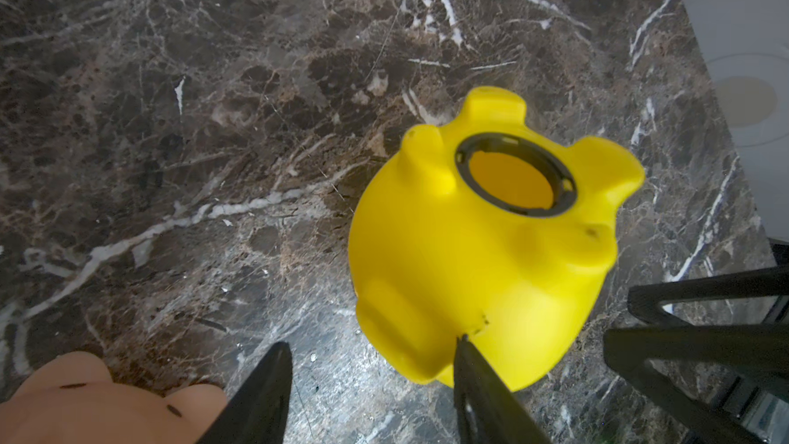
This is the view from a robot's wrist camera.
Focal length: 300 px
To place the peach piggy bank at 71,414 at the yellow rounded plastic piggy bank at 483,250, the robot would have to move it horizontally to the right in the image.
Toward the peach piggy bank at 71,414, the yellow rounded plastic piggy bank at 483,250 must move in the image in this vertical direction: down.
